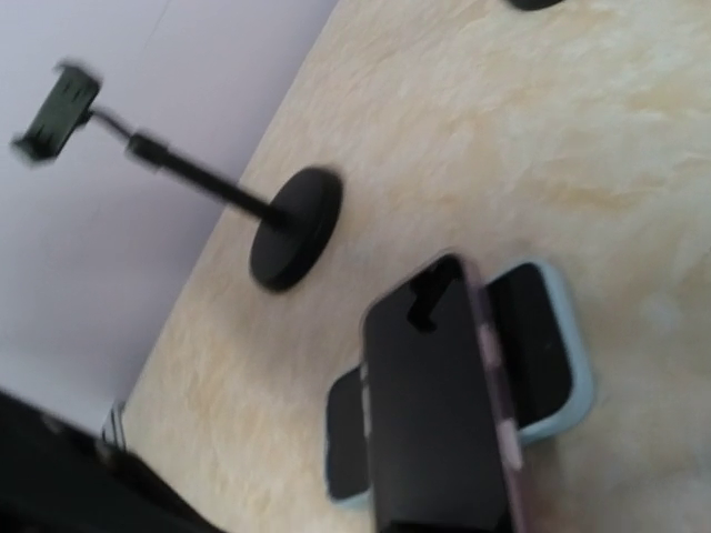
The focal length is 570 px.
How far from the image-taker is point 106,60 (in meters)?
0.62

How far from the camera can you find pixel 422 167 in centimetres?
35.6

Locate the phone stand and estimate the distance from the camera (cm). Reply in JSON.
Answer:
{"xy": [222, 190], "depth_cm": 42.6}

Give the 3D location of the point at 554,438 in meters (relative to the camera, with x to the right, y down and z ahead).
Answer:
(0.077, 0.064, 0.201)

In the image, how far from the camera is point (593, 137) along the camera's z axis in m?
0.25

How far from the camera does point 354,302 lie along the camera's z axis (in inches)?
13.90

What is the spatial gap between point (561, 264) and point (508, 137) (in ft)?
0.31

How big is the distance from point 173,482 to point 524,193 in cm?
37.7

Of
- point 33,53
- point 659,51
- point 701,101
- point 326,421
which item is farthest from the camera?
point 33,53

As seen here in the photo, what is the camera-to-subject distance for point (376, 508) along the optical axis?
0.23 metres

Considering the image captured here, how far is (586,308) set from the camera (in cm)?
21.5

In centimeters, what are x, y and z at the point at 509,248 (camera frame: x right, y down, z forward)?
(7.6, -0.9, 26.4)

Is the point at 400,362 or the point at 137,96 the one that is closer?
the point at 400,362

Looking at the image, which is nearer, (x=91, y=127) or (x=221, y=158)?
(x=91, y=127)

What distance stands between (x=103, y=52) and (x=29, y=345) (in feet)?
1.22

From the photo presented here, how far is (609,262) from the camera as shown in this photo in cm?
21.5

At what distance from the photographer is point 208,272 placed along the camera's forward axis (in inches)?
24.40

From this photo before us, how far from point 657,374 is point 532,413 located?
0.05m
